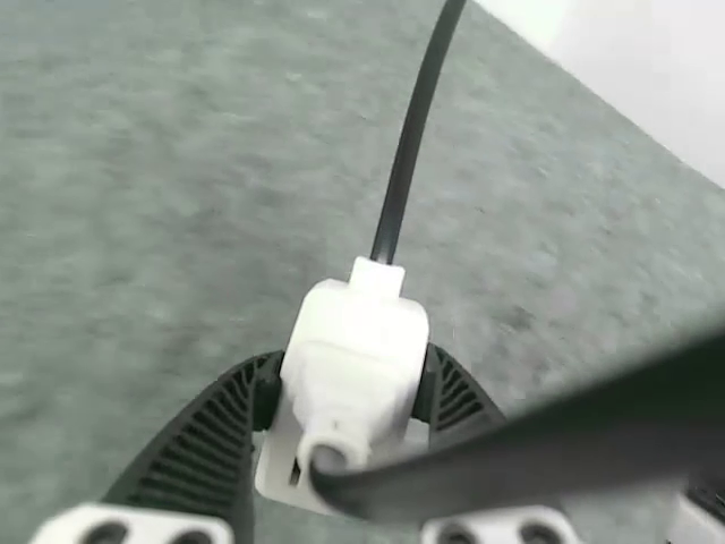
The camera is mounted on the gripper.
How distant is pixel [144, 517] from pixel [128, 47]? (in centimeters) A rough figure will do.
Straight line: 24 cm.

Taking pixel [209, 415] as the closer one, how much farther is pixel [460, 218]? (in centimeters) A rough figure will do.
Roughly 16 cm farther from the camera.

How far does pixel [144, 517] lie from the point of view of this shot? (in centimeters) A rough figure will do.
That's 7 cm.

